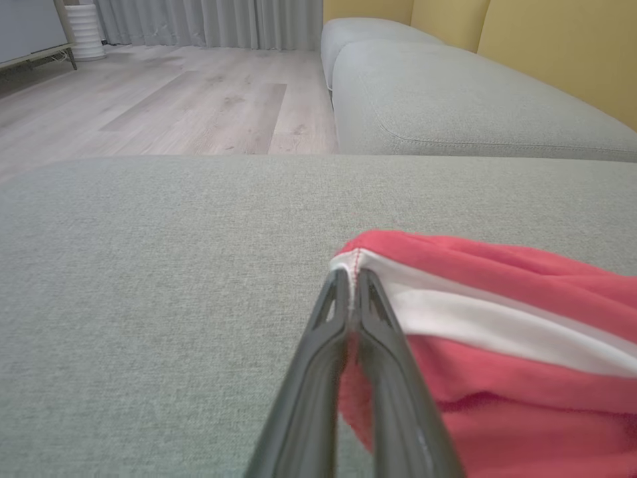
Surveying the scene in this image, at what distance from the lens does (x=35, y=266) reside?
211 millimetres

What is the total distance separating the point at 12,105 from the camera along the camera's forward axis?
66.31 inches

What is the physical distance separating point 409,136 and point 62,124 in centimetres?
159.9

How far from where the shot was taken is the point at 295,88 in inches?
80.57

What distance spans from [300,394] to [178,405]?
101mm

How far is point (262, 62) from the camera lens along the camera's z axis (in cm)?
265.6

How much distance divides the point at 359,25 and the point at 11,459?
6.729 feet

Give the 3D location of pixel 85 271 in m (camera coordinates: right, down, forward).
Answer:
(-0.139, 0.019, 0.205)

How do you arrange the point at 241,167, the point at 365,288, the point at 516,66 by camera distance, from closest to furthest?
the point at 365,288
the point at 241,167
the point at 516,66

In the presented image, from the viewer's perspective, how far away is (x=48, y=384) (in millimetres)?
147

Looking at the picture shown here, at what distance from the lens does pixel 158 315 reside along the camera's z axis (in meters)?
0.174

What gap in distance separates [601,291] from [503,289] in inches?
1.61

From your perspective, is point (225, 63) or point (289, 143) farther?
point (225, 63)

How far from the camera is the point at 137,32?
124.16 inches

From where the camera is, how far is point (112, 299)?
0.606ft

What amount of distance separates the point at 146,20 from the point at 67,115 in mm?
2117

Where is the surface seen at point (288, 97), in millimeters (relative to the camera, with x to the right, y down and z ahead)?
(-164, -791, 1872)

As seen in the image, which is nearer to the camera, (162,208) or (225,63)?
(162,208)

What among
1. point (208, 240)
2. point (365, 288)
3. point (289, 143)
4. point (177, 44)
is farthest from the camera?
point (177, 44)

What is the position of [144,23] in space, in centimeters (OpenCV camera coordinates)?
(-157.5, -195.7, 311.9)

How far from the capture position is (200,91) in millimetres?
1943

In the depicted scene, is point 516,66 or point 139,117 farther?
point 139,117

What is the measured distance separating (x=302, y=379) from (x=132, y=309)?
14.7 centimetres
